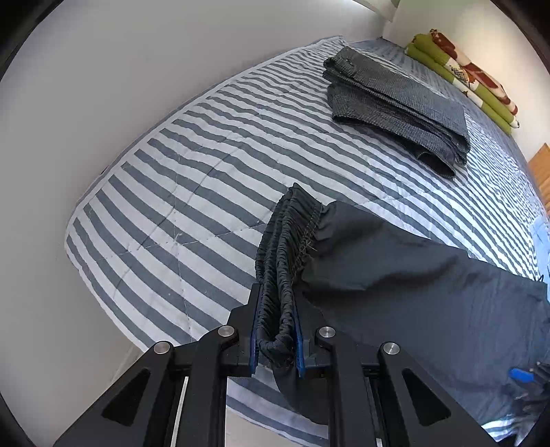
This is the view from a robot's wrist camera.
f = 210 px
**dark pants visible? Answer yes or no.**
Yes

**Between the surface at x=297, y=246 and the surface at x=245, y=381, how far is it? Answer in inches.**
About 4.5 in

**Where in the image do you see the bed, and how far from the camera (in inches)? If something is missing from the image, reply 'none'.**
x=193, y=193, 7.8 in

